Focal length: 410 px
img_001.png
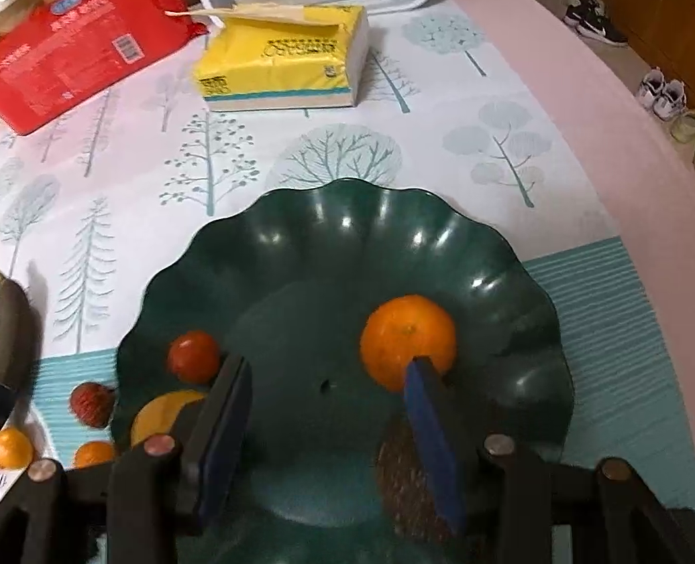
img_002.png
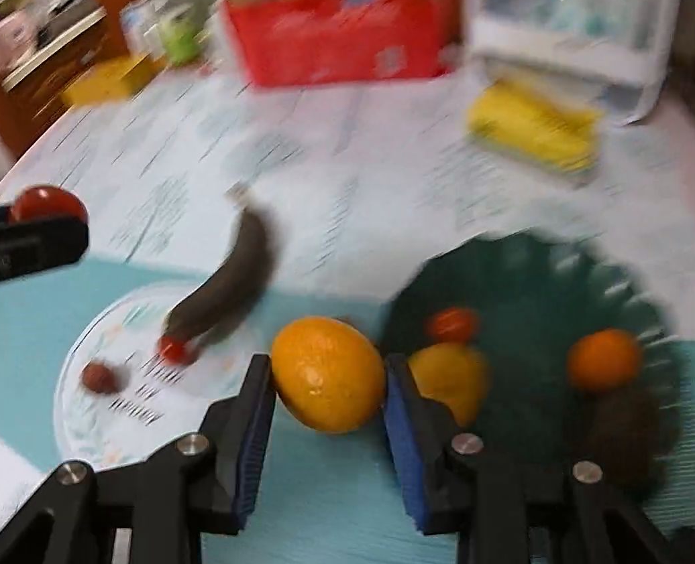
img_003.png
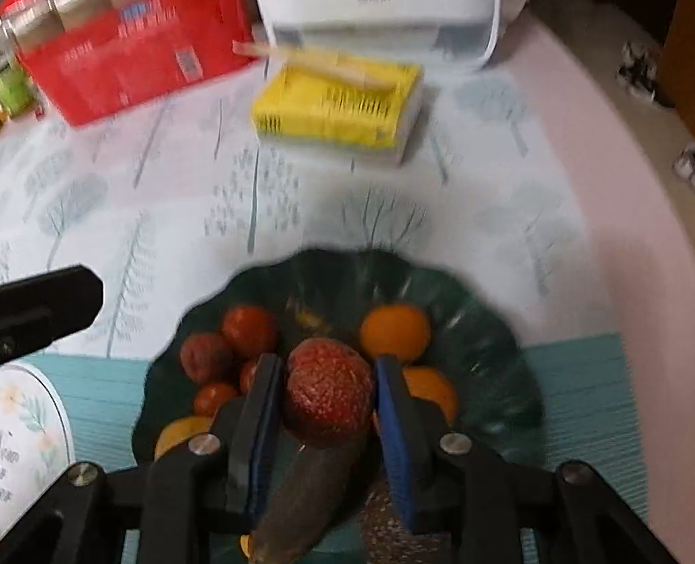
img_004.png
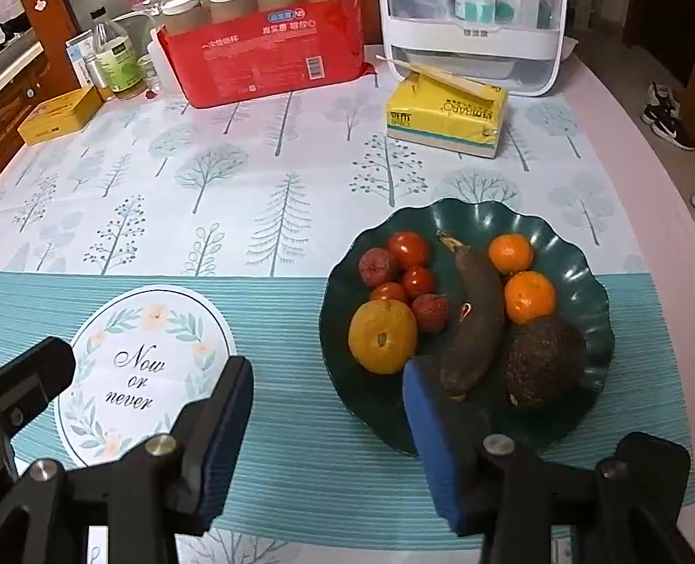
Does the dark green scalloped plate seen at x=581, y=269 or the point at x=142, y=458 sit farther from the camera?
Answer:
Farther: the dark green scalloped plate seen at x=581, y=269
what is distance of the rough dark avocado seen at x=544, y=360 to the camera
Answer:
Close to 24.5 cm.
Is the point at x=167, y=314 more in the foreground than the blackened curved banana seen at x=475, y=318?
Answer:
No.
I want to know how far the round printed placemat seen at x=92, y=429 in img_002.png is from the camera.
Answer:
Roughly 27.5 cm from the viewpoint.
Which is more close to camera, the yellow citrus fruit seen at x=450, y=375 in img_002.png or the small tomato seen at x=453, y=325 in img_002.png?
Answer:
Going with the yellow citrus fruit.
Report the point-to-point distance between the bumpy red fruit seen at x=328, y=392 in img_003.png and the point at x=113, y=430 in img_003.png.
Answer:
Straight line: 22.5 cm.
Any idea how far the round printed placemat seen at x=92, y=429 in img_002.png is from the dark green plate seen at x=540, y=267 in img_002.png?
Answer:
Roughly 38.5 cm.
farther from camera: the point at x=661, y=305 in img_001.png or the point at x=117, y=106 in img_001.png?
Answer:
The point at x=117, y=106 in img_001.png is further away.
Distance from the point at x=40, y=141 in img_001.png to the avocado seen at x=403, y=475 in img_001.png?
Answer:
Around 52.3 cm.
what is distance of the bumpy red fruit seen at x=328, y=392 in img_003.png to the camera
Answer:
10.8 cm.
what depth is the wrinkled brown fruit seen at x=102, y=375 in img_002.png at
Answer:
27.8 cm from the camera.
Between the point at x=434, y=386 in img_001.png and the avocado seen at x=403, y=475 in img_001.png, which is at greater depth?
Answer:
I'd go with the avocado seen at x=403, y=475 in img_001.png.
